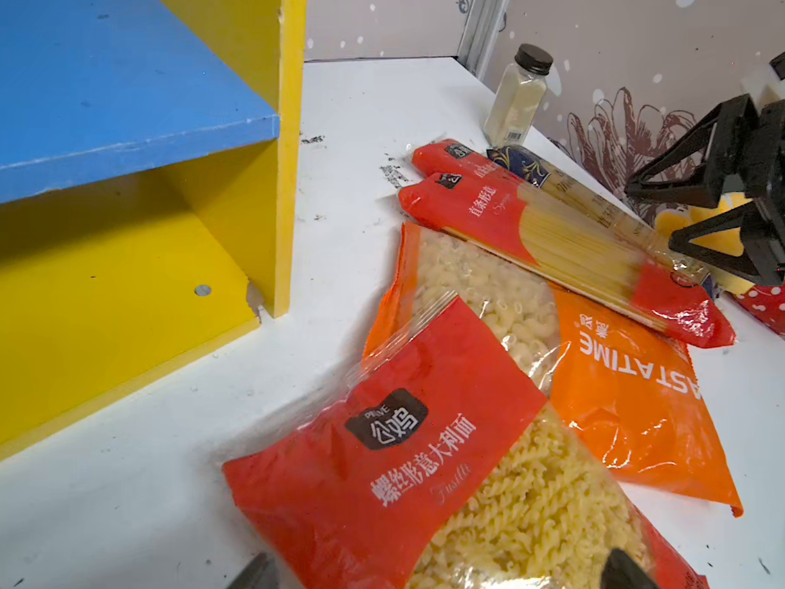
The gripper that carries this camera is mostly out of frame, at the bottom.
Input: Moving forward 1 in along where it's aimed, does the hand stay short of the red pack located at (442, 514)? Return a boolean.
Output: true
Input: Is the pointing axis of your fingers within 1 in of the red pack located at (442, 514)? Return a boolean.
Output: false
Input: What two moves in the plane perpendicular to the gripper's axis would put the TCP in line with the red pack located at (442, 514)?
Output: 0.1 in right, 3.3 in down
